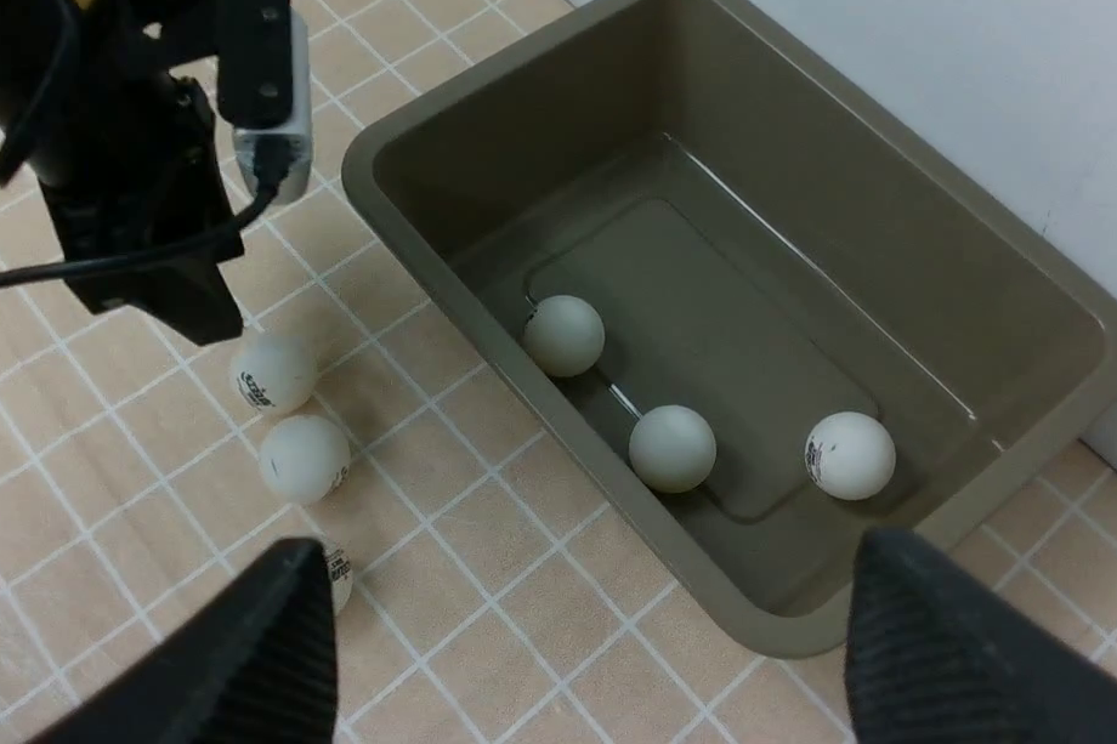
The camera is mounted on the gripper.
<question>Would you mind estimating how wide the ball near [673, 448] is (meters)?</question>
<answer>0.039 m</answer>
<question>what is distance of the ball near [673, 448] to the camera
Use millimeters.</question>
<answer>491 mm</answer>
